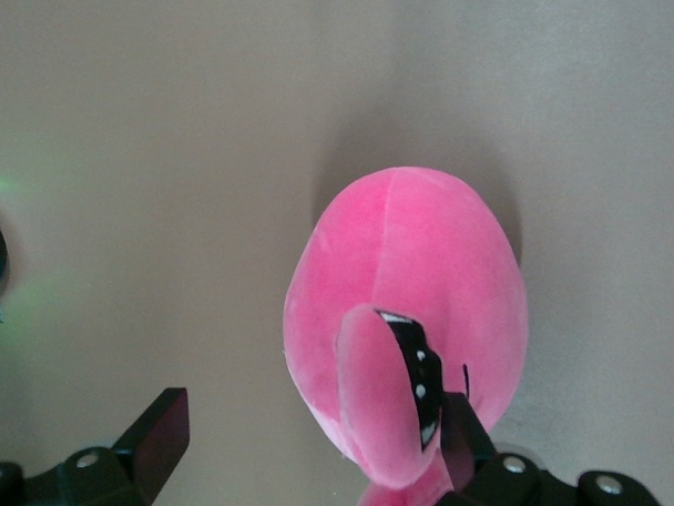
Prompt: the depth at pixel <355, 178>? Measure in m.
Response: approximately 0.320 meters

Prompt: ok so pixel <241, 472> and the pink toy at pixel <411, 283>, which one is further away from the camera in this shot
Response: pixel <241, 472>

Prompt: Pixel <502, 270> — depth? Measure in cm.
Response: approximately 22.8 centimeters

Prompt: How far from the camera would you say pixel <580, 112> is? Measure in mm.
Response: approximately 256 millimeters

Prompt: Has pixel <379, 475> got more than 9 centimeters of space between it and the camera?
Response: yep

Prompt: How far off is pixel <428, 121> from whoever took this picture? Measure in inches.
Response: approximately 11.4 inches

